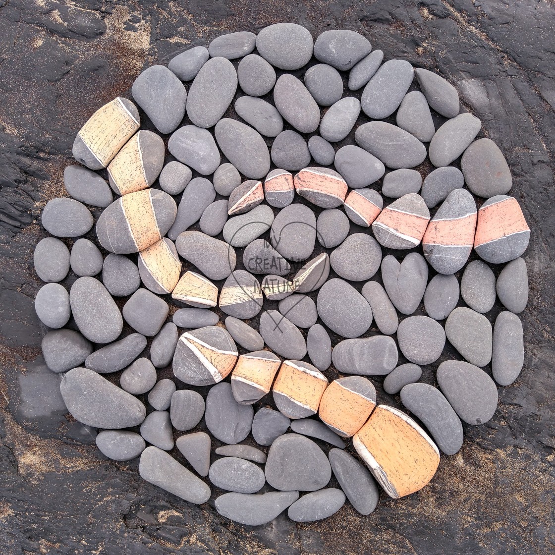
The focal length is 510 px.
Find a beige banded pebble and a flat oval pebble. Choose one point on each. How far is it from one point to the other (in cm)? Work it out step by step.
Beige banded pebble: pixel (397, 451), depth ≈ 53.9 cm
Flat oval pebble: pixel (100, 401), depth ≈ 54.3 cm
Offset across the image ≈ 31.6 cm
Depth offset = 54.3 - 53.9 = 0.4 cm
Total distance = √(offset across the image² + depth offset²) = √(31.6² + 0.4²) = 31.6 cm
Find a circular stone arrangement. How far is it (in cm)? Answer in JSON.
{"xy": [282, 275], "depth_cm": 56.5}
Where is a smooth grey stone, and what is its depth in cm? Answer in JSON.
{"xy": [254, 507], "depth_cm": 54.0}
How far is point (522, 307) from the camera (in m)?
0.56
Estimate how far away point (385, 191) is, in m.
0.56
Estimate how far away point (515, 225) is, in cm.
54.6
